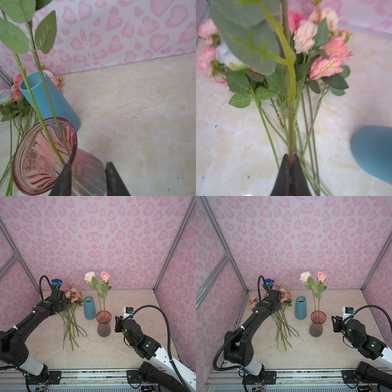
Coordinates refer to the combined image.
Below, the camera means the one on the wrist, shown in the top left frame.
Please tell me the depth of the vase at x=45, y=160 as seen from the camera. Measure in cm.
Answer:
19.2 cm.
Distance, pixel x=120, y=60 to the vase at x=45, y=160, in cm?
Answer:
53.4 cm.
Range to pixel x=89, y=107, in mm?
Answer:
475 mm.
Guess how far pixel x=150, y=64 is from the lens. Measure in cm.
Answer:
53.9 cm.
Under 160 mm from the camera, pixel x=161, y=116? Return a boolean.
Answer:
False
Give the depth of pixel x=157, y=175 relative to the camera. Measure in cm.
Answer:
29.7 cm.
